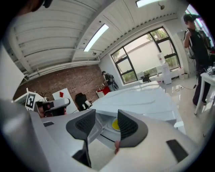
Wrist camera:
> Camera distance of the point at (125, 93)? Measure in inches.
Somewhere near 12.4 in.
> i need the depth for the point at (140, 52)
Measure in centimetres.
210.4 cm, roughly.
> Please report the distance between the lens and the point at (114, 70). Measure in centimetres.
Maybe 312.6 cm.
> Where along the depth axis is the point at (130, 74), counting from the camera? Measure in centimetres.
Estimated at 289.5 cm.
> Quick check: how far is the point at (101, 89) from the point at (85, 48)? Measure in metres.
The distance is about 2.305 m.
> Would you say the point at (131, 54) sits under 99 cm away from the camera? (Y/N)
N
